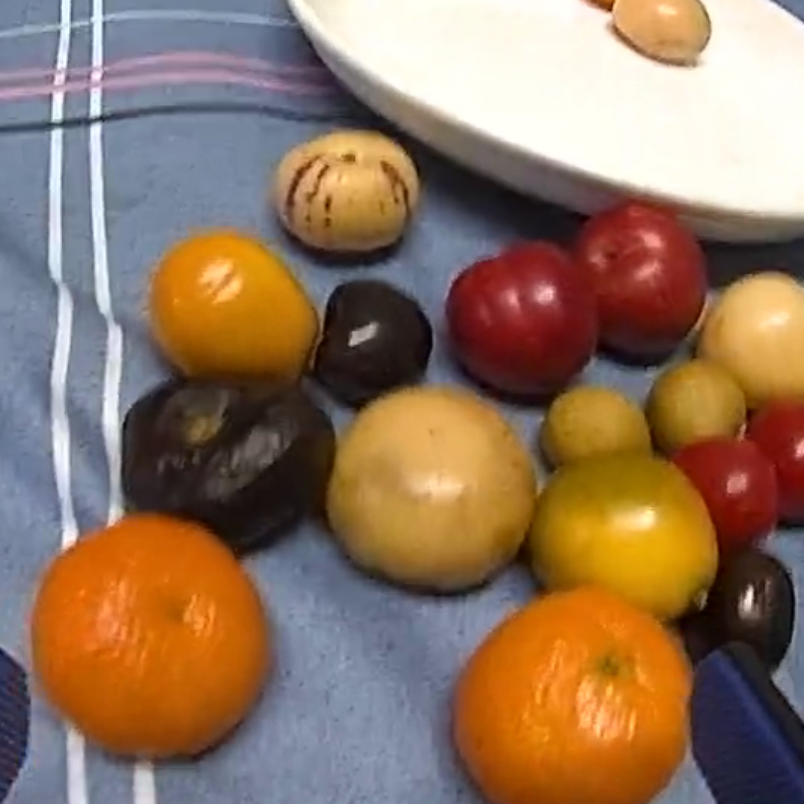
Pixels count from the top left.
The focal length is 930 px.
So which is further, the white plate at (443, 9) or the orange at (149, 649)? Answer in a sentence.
It would be the white plate.
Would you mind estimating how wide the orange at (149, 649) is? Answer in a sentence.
I'd say 0.042 m.
